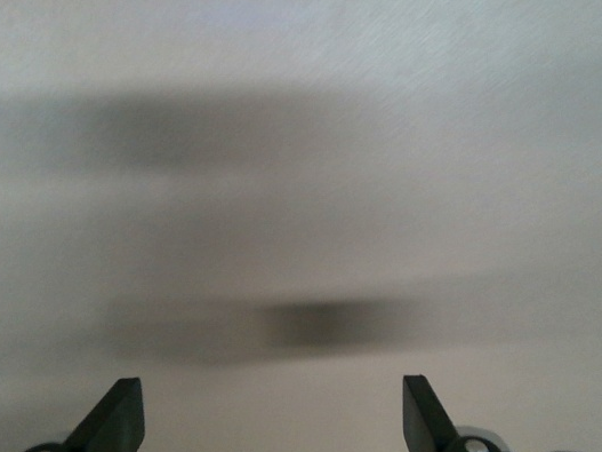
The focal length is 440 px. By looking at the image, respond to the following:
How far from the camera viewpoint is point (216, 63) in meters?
0.157

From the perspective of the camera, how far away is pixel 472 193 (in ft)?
0.565

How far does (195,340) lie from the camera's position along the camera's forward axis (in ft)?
0.640

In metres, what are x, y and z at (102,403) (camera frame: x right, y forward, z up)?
(-0.059, 0.130, -0.052)

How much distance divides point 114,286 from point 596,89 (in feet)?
0.668

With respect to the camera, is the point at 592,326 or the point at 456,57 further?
the point at 592,326

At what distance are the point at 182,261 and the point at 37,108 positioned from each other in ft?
0.258

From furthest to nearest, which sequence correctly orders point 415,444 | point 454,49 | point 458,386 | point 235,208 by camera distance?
point 458,386 → point 235,208 → point 454,49 → point 415,444

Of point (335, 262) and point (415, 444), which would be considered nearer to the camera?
point (415, 444)

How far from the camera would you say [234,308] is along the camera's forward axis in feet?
0.624

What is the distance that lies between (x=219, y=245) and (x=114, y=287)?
0.163 feet

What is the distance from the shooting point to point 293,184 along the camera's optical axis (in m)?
0.172

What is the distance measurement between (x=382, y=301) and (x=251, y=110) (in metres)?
0.095

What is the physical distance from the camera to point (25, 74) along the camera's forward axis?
0.158 meters

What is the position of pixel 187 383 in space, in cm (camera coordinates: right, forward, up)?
(-5.2, 20.2, -7.2)

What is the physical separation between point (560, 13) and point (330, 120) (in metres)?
0.087

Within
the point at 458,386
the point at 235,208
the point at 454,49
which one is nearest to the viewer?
the point at 454,49

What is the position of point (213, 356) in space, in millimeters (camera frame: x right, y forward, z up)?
(-39, 197, -58)

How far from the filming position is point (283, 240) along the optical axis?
18.0cm

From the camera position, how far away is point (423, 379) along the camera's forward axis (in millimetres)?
143

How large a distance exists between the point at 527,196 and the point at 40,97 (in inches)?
7.39

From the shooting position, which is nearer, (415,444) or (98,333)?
(415,444)

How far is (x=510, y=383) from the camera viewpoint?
0.201 meters
